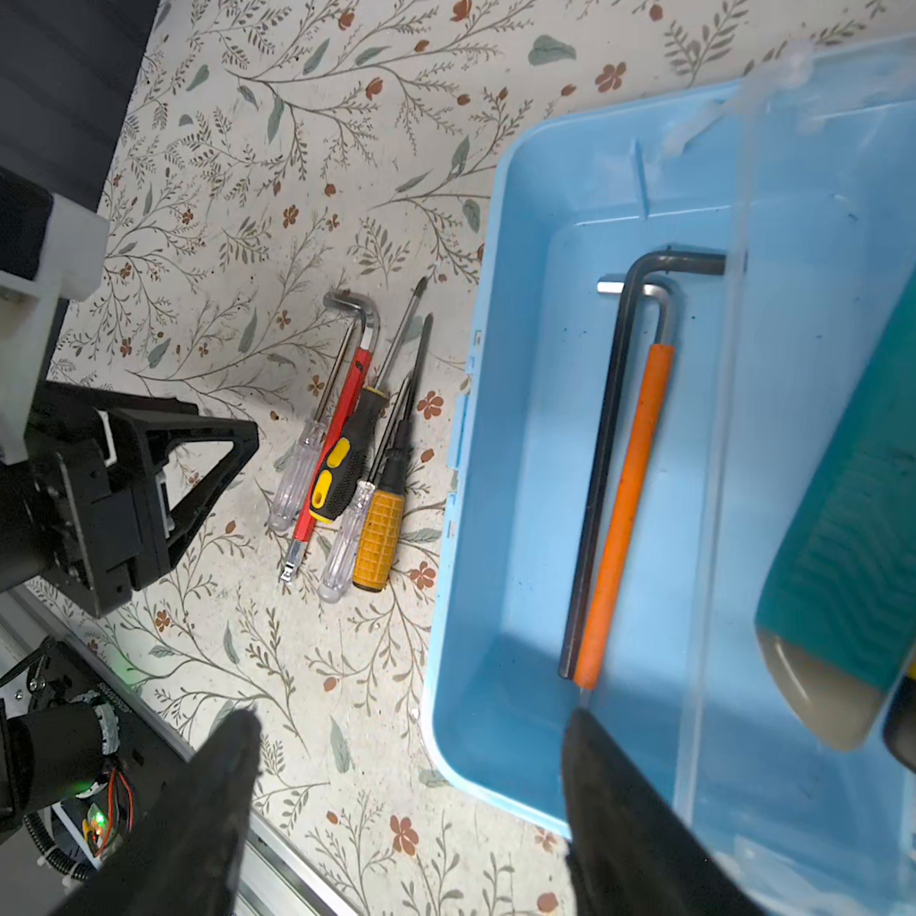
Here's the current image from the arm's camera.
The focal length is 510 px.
Q: Does the end effector need a leftward or rightward shift to align with the orange-sleeved hex key at x=628, y=508?
A: Right
Q: What's the depth to the orange-sleeved hex key at x=628, y=508 (inches)?
A: 9.7 inches
